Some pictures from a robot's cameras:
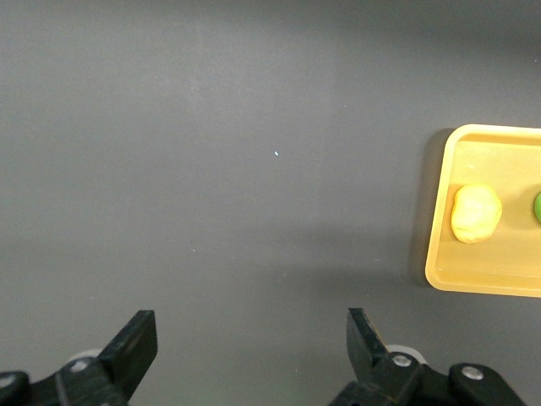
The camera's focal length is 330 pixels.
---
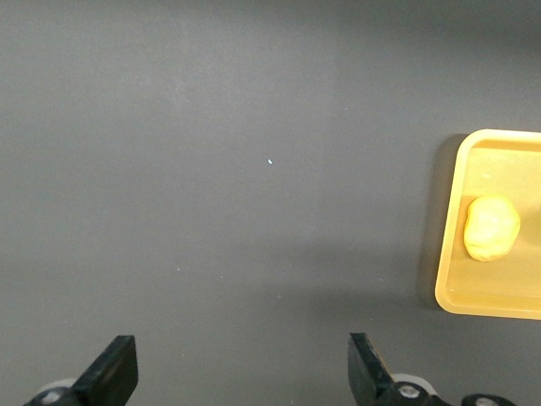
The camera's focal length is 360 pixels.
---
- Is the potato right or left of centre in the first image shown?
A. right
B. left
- A
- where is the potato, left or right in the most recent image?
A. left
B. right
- B
